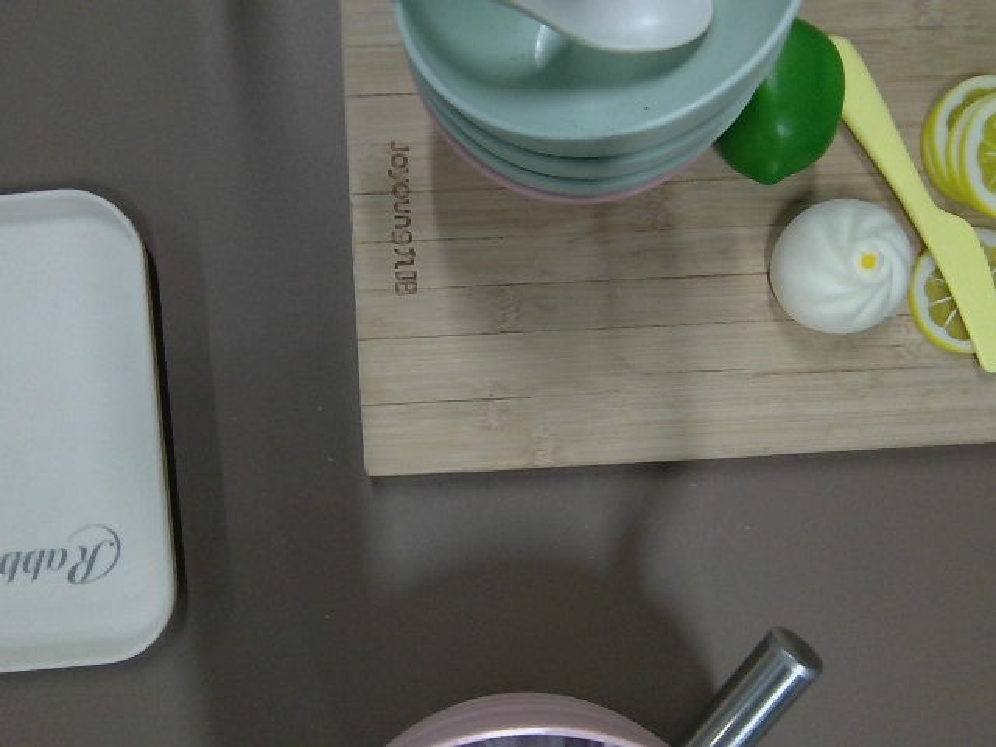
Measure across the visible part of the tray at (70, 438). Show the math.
Actual size ≈ 22.5 cm
Opposite edges: (89, 193), (89, 665)
Size in the image = 665 − 193 = 472 px
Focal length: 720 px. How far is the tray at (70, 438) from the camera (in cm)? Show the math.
Depth = focal length × actual size / size in the image = 720 × 22.5 / 472 = 34.3 cm
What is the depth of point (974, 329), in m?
0.33
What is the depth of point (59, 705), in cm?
34.9
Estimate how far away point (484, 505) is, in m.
0.35
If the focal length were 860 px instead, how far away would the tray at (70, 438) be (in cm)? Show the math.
Depth = focal length × actual size / size in the image = 860 × 22.5 / 472 = 41.0 cm
